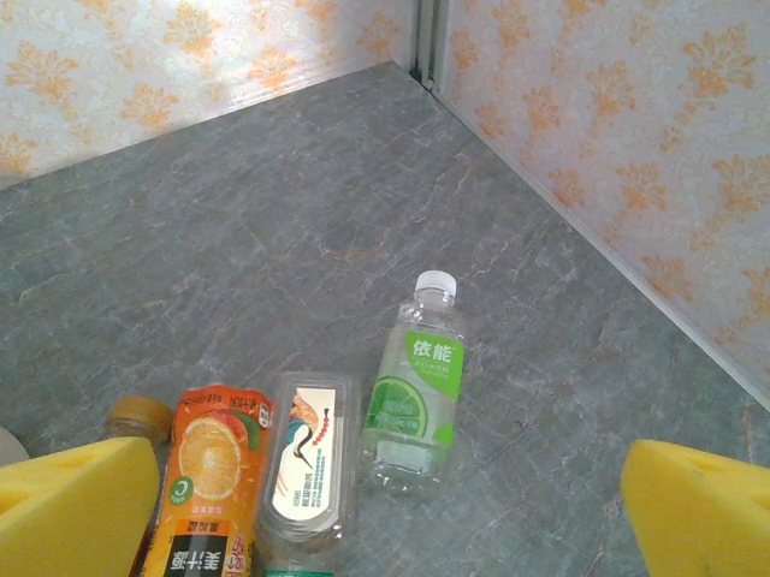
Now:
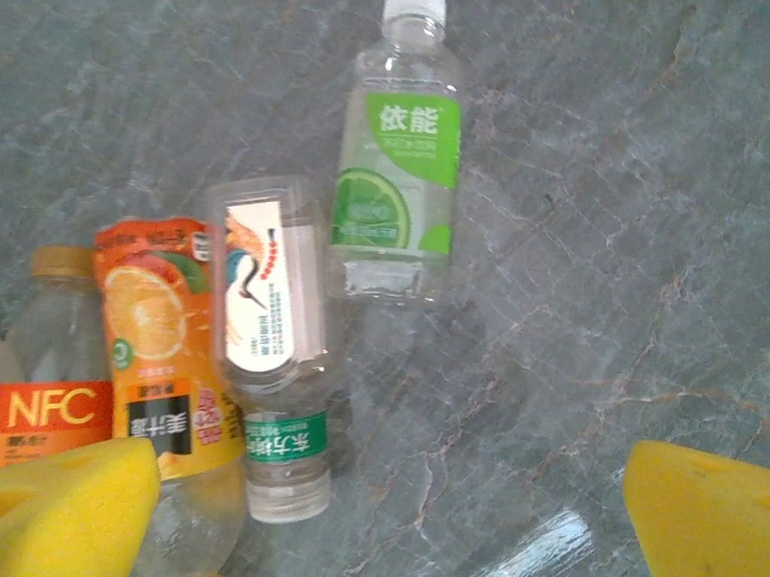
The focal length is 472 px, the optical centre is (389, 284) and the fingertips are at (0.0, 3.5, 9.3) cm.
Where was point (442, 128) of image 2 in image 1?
[453, 360]
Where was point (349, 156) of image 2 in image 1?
[389, 368]
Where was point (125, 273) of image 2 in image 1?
[206, 423]
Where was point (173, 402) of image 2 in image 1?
[214, 540]
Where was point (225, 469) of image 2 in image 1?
out of view
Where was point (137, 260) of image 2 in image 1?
[218, 415]
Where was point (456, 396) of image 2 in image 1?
out of view
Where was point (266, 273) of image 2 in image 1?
[317, 440]
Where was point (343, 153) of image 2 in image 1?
[384, 365]
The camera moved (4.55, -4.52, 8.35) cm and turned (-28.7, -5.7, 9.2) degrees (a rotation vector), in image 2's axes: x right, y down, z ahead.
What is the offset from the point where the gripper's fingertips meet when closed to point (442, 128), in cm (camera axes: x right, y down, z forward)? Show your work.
Match in image 1: (453, 360)
Lens distortion: small
Without the rotation = (453, 360) rotated by (28.7, 5.7, -9.2) degrees = (499, 100)
Parallax in x = 499 − 442 = 57 px
Pixels from centre = 499 − 389 = 110 px
Depth = (focal length × move right − pixels from centre × move ahead) ÷ parallax = (472 × 4.55 − 110 × 8.35) ÷ 57 = (2147.6 − 918.5) ÷ 57 = 1229.1 ÷ 57 = 21.6 cm
Right of the camera = (x − centre x) × depth ÷ focal length = (442 − 389) × 21.6 ÷ 472 = 2.4 cm
Down from the camera = (y − centre y) × depth ÷ focal length = (128 − 284) × 21.6 ÷ 472 = -7.1 cm
Offset = (right, down, depth) − fingertips = (2.4, -7.1, 21.6) − (0.0, 3.5, 9.3) = (2.4, -10.6, 12.3) cm
Would closing now pinch that exact spot? no
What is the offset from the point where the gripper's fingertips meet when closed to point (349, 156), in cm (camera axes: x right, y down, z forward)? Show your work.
Match in image 1: (389, 368)
Lens distortion: small
Without the rotation = (389, 368) rotated by (28.7, 5.7, -9.2) degrees = (432, 121)
Parallax in x = 432 − 349 = 83 px
Pixels from centre = 432 − 389 = 43 px
Depth = (focal length × move right − pixels from centre × move ahead) ÷ parallax = (472 × 4.55 − 43 × 8.35) ÷ 83 = (2147.6 − 359.05) ÷ 83 = 1788.55 ÷ 83 = 21.5 cm
Right of the camera = (x − centre x) × depth ÷ focal length = (349 − 389) × 21.5 ÷ 472 = -1.8 cm
Down from the camera = (y − centre y) × depth ÷ focal length = (156 − 284) × 21.5 ÷ 472 = -5.8 cm
Offset = (right, down, depth) − fingertips = (-1.8, -5.8, 21.5) − (0.0, 3.5, 9.3) = (-1.8, -9.3, 12.2) cm
Would closing now pinch that exact spot? no
